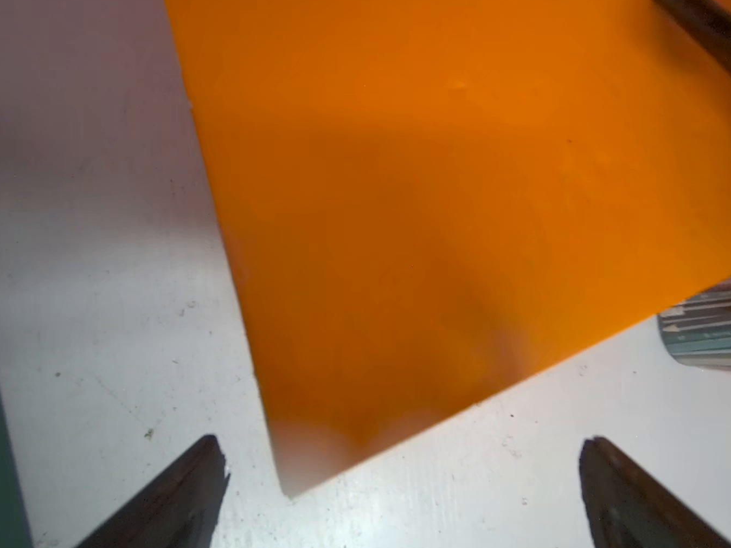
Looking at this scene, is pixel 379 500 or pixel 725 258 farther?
pixel 379 500

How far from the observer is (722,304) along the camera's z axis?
0.817ft

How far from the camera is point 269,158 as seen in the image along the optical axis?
0.304 feet

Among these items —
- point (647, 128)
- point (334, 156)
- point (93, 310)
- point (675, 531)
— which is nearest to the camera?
point (675, 531)

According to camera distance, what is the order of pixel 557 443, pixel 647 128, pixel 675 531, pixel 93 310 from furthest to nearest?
pixel 557 443, pixel 93 310, pixel 647 128, pixel 675 531

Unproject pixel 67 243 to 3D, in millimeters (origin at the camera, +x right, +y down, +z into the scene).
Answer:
(-133, -14, 176)

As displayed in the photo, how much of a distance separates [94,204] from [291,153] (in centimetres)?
13.6

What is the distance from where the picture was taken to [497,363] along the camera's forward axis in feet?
0.36

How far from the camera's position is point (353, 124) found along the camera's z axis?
98 mm

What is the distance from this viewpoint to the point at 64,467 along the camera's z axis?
0.18 metres

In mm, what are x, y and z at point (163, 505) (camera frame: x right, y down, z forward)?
(-39, 43, 78)

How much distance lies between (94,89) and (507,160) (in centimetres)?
19.1

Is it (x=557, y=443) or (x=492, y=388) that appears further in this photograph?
(x=557, y=443)

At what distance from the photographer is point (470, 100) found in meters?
0.11

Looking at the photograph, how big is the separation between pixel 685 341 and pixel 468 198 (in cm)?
29.0

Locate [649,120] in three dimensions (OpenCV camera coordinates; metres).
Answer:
(0.113, -0.057, 0.132)

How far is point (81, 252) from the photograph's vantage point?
17.7 cm

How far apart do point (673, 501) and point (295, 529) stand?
18.6 cm

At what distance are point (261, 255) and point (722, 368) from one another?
1.189 feet

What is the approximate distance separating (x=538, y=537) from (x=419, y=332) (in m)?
0.24

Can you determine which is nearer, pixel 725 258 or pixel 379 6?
pixel 379 6

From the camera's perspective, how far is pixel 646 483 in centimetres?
7.3

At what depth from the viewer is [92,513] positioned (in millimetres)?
179
